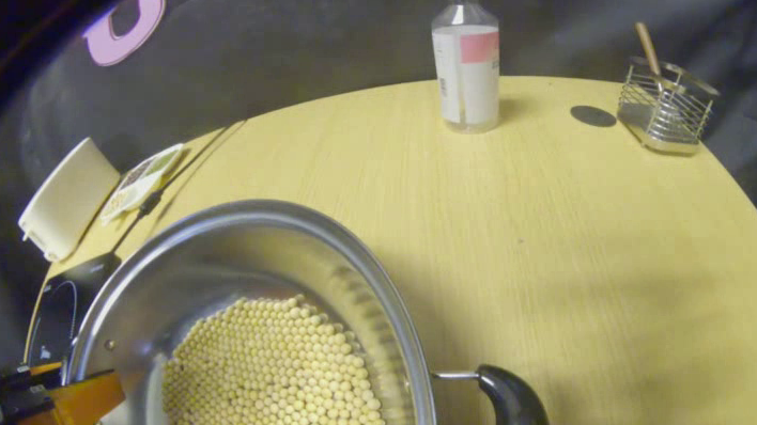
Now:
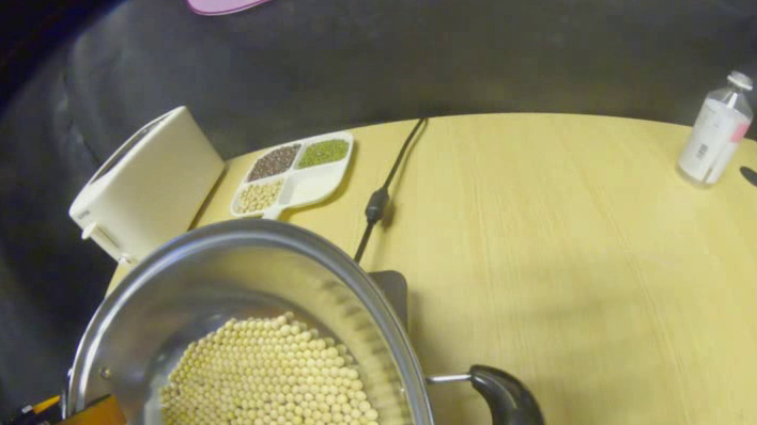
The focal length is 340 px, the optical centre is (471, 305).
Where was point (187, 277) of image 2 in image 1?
[201, 255]
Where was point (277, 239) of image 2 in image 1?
[289, 221]
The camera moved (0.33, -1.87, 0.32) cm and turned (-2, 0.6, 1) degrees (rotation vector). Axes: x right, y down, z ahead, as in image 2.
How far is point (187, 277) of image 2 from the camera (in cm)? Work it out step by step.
Match in image 1: (201, 255)
Lens distortion: too large to triangulate
Estimated depth ≈ 15.7 cm
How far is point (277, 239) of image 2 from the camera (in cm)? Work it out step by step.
Match in image 1: (289, 221)
Lens distortion: too large to triangulate
Estimated depth ≈ 14.9 cm
